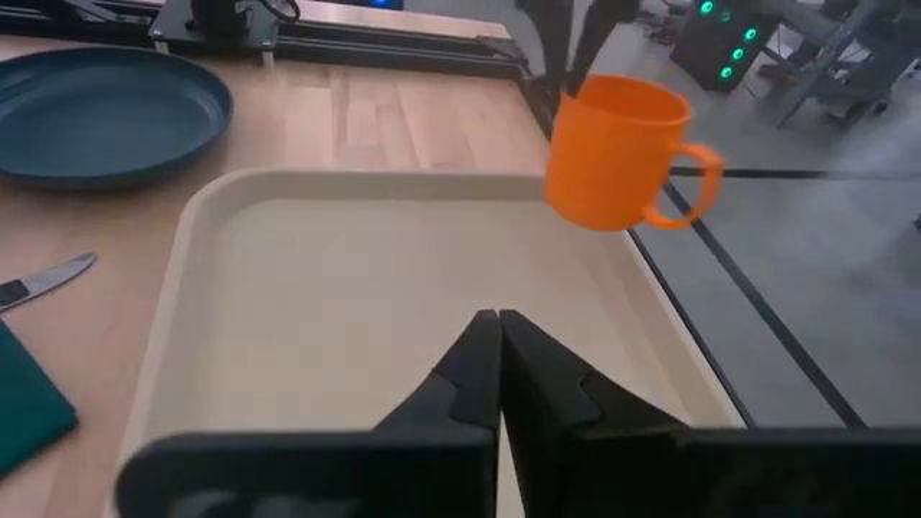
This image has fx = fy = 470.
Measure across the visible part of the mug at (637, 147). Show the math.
Physical span ≈ 10.4 cm
Edges: (624, 227), (649, 84)
Span in the image = √((649 - 624)² + (227 - 84)²) = 145 px
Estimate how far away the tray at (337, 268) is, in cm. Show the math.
Physical span ≈ 34.3 cm
Edges: (155, 316), (660, 289)
Span in the image = √((660 - 155)² + (316 - 289)²) = 506 px
Distance = focal length · physical span / span in the image = 470 · 34.3 / 506 = 31.9 cm
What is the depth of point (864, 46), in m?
2.59
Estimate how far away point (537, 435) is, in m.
0.08
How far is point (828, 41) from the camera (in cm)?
252.3
